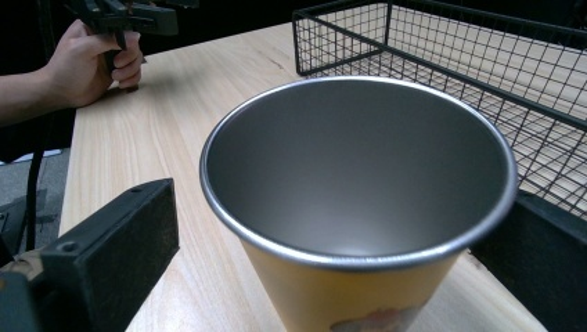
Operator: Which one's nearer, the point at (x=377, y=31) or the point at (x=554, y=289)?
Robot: The point at (x=554, y=289)
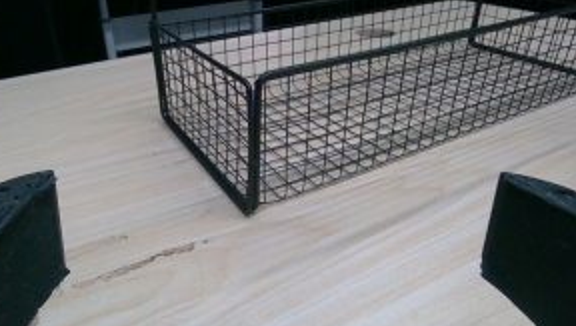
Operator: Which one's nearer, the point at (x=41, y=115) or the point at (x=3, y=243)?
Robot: The point at (x=3, y=243)
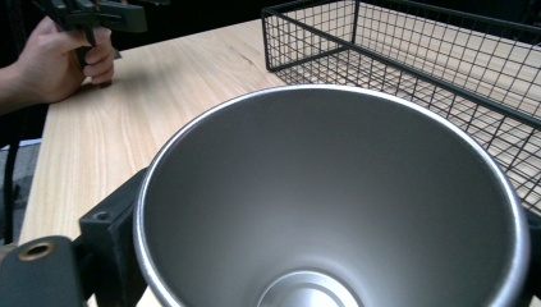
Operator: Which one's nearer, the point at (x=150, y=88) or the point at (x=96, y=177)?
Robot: The point at (x=96, y=177)
